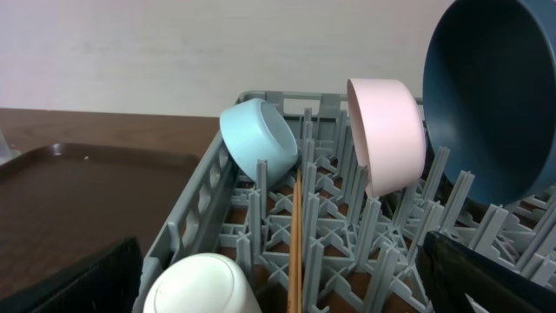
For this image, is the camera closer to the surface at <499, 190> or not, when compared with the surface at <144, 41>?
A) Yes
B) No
A
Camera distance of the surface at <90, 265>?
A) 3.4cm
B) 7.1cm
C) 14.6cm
B
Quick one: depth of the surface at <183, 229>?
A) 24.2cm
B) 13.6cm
A
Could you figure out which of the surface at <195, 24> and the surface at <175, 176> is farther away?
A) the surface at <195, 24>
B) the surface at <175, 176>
A
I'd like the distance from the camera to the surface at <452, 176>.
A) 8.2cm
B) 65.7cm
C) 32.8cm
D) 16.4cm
C
